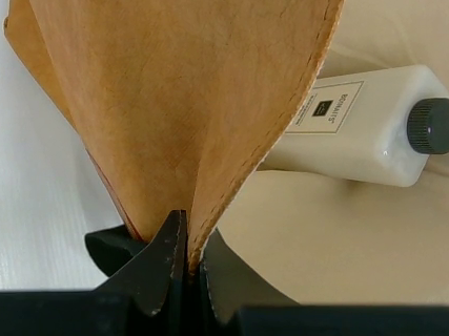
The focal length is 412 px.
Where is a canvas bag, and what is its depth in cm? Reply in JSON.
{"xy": [192, 53], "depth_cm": 13.1}
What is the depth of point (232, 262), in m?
0.096
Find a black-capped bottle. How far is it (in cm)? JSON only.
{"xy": [371, 131], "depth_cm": 26.0}
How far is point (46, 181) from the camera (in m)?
0.324
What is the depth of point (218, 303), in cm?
7.1
